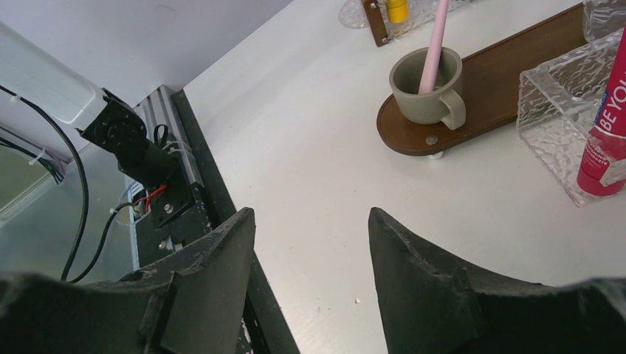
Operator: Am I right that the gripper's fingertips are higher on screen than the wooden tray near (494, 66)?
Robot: no
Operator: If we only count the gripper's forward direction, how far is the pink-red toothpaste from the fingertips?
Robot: roughly 7cm
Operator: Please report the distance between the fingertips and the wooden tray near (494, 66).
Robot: roughly 30cm
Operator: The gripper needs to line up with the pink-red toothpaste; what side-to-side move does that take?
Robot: 19cm right
